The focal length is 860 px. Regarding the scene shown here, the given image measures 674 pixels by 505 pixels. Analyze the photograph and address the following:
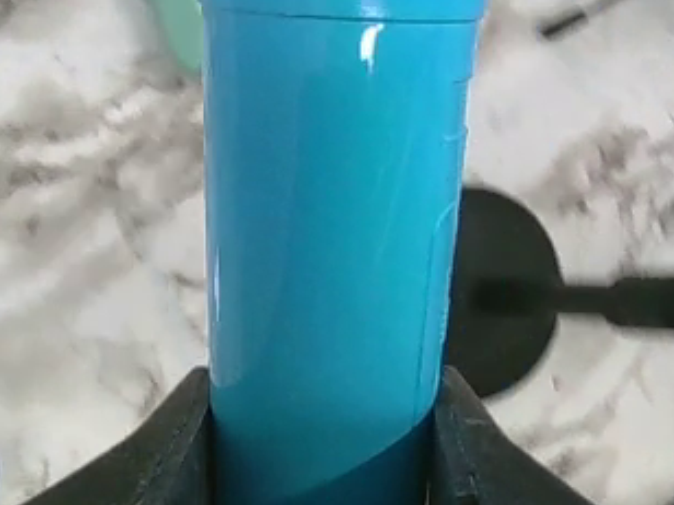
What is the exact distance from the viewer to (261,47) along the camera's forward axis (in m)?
0.092

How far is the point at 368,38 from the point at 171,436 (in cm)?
5.5

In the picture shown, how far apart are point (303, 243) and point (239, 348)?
1.8cm

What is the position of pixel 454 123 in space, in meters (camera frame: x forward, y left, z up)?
(0.101, -0.014, 0.015)

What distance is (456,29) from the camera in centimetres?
9.5

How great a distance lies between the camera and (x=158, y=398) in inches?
14.12

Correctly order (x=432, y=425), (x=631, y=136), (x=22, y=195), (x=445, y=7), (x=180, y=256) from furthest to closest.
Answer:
1. (x=631, y=136)
2. (x=180, y=256)
3. (x=22, y=195)
4. (x=432, y=425)
5. (x=445, y=7)

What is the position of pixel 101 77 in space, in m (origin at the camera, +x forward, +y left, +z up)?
(0.351, 0.095, 0.070)

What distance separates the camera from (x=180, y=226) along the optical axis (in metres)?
0.364

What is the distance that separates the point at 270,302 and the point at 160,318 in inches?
10.48

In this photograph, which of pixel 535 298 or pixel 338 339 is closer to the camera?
pixel 338 339

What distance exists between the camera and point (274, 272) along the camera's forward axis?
0.101 m

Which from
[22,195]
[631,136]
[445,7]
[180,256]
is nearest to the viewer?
[445,7]

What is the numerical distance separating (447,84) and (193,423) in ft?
0.179

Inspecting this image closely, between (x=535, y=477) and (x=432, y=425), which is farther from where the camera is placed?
(x=432, y=425)

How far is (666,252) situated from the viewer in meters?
0.496

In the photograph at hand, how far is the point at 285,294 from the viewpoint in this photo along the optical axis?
0.101m

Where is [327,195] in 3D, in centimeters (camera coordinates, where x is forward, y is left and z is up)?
(9.7, 0.1, 0.6)

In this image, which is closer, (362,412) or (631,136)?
(362,412)

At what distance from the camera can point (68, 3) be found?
34.5cm

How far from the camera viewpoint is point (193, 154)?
1.206 ft

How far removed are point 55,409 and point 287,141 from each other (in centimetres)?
27.6

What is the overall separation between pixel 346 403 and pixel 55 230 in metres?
0.262
